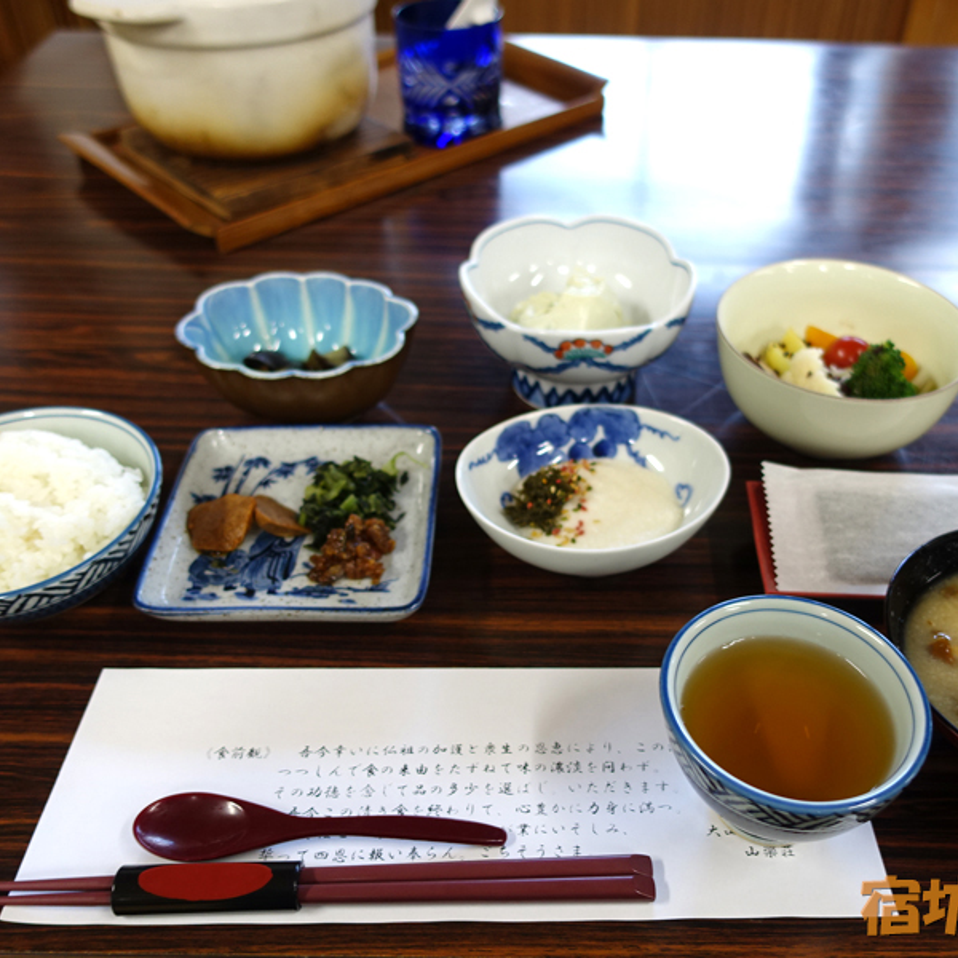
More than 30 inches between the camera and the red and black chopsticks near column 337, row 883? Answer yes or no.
no

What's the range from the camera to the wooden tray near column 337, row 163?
27 inches

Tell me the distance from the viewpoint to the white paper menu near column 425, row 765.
15 inches

